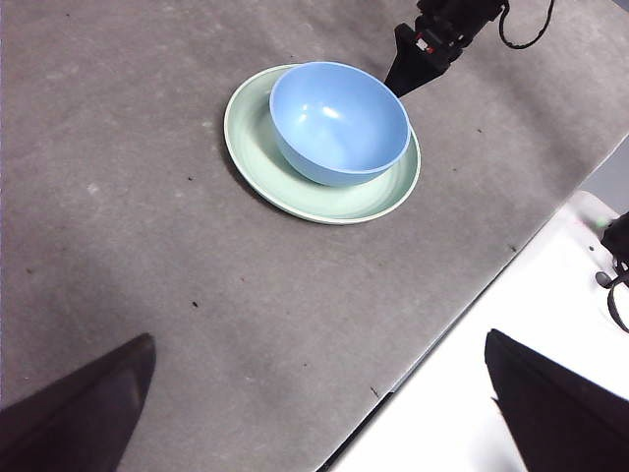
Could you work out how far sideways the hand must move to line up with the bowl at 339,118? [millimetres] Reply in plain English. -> 18 millimeters right, roughly.
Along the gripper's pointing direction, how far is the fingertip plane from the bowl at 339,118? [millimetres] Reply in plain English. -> Still 387 millimeters.
